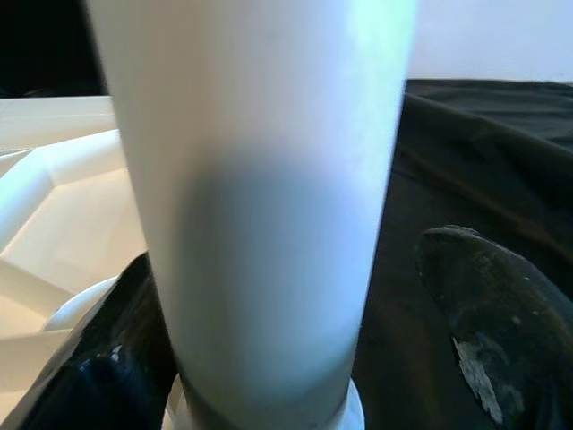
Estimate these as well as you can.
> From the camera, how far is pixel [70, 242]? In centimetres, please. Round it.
It's about 21cm away.
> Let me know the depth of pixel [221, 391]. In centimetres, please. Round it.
It's about 6cm away.
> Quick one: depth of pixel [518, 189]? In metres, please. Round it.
Its depth is about 0.25m.
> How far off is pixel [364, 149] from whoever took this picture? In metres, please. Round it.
Pixel [364, 149] sits about 0.05m away.
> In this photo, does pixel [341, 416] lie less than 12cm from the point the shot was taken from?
Yes
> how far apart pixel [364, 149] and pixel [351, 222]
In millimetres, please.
Looks like 11mm.
